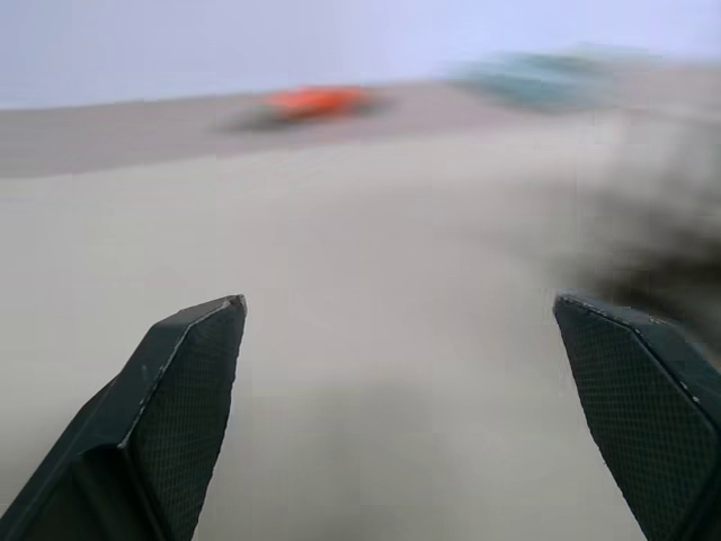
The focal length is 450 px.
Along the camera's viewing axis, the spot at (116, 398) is 61 millimeters out.
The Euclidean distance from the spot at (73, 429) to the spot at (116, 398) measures 6 millimeters.
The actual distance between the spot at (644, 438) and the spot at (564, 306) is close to 34 millimeters.
